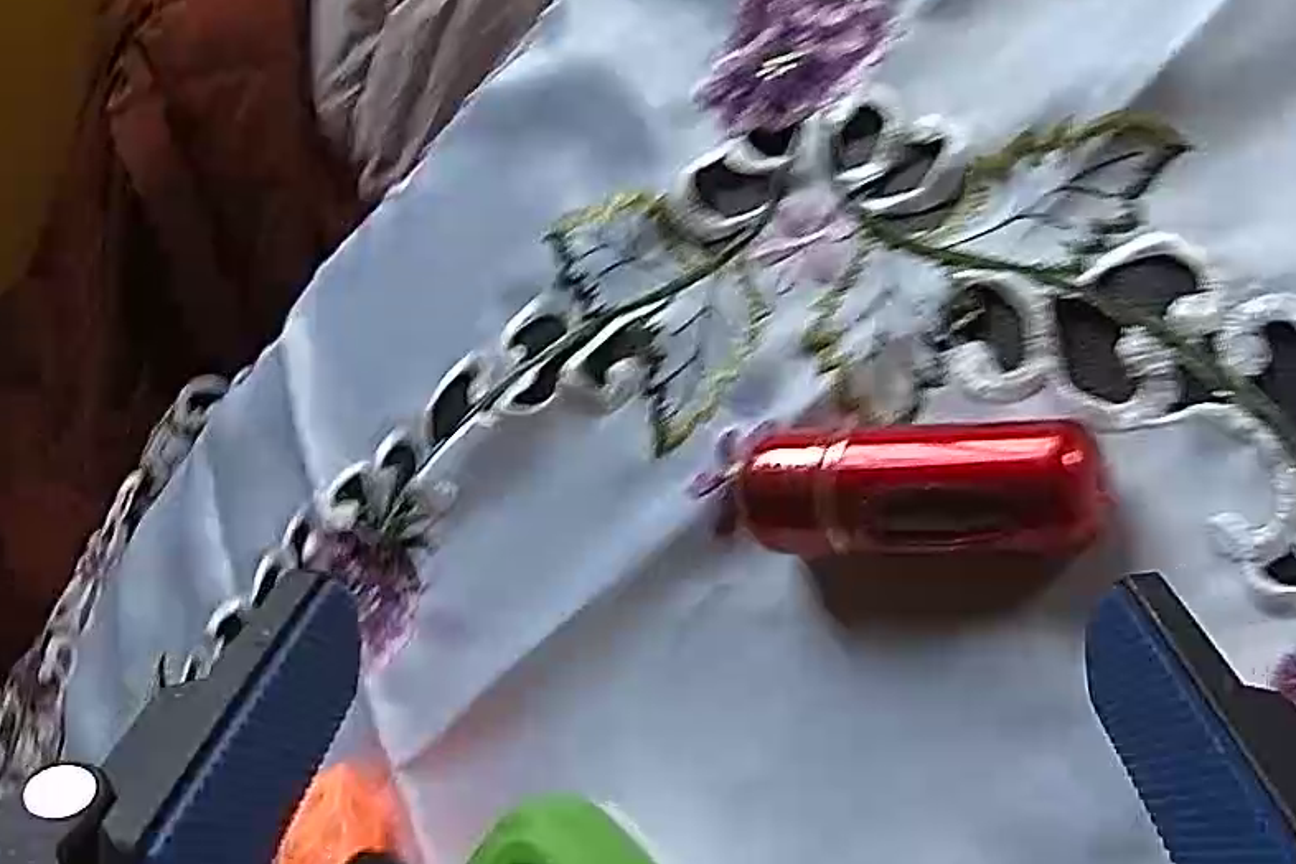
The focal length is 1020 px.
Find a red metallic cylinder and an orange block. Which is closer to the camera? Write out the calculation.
Red metallic cylinder: at (914, 487), depth: about 17.6 cm
Orange block: at (347, 815), depth: about 23.0 cm
Comparison: 17.6 < 23.0
Closer: red metallic cylinder
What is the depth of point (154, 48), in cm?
53.2
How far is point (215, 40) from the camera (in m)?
0.532
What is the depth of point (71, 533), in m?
0.541
